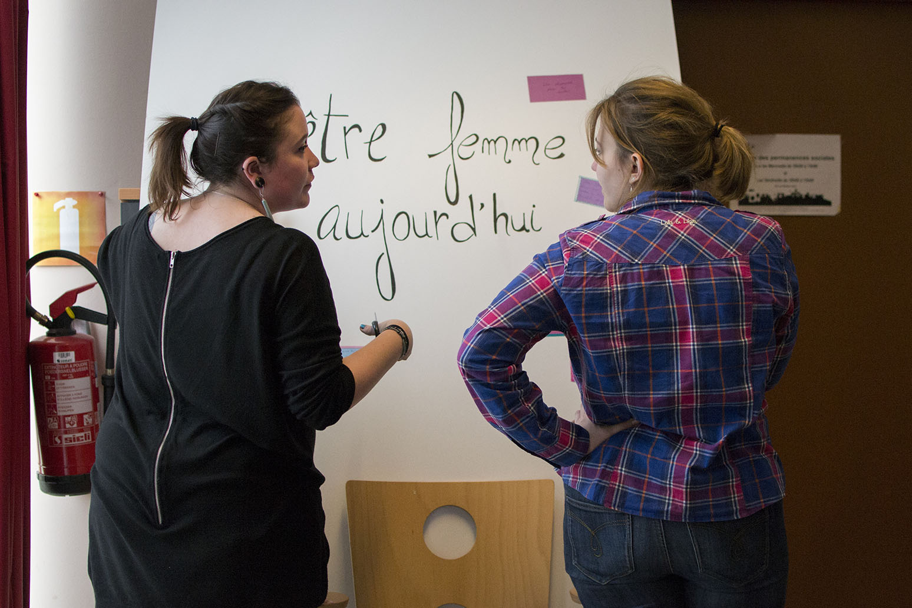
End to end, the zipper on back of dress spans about 0.46 m.
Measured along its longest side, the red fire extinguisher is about 0.62 m.
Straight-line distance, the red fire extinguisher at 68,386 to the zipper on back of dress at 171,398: 0.83 m.
